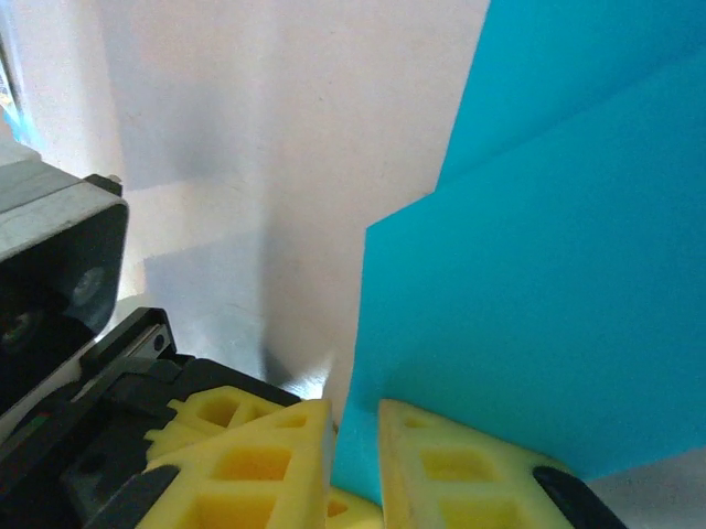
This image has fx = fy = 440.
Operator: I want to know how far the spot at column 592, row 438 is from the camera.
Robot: Around 7 cm
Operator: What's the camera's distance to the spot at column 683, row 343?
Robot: Around 5 cm
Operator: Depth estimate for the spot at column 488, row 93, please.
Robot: Around 7 cm
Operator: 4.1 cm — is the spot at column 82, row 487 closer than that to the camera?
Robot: No
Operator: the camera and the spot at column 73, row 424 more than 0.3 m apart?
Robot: No
